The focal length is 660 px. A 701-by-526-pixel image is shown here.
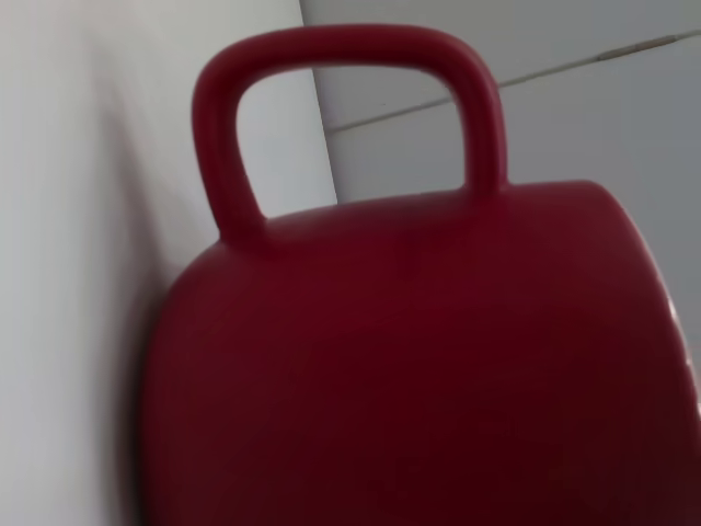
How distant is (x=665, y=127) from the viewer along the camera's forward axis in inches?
16.04

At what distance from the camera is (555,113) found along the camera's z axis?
0.42 metres

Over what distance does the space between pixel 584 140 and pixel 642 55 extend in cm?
5.8

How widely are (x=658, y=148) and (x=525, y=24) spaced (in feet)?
0.37

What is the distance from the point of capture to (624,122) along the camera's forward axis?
41.3cm

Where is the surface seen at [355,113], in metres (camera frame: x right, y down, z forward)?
(-0.002, -0.101, 0.445)

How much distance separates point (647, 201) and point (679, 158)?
0.101 feet

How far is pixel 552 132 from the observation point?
1.393 feet

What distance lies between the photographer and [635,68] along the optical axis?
40.6 centimetres

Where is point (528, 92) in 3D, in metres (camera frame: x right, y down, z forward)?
(0.108, -0.110, 0.425)

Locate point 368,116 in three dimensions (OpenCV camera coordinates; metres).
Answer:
(0.007, -0.099, 0.444)

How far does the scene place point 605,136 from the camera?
0.42m

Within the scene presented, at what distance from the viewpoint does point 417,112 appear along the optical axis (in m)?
0.44

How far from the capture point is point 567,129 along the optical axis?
0.42 metres

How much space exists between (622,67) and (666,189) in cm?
7.9

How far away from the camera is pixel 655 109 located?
1.335 feet
